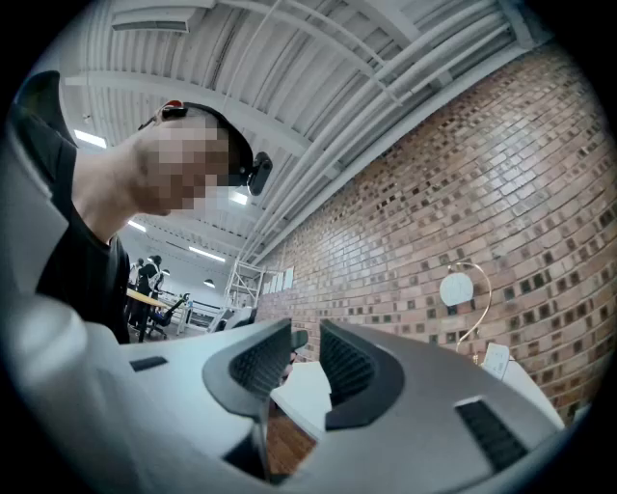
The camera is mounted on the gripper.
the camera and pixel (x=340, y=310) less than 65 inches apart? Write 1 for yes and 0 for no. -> 1
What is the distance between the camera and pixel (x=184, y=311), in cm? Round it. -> 297 centimeters
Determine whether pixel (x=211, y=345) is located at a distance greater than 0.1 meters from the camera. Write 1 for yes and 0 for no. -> 0
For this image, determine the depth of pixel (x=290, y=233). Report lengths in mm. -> 2518 millimeters
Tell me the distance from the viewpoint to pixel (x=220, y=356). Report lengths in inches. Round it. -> 2 inches
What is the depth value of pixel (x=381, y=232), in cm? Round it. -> 96 centimeters
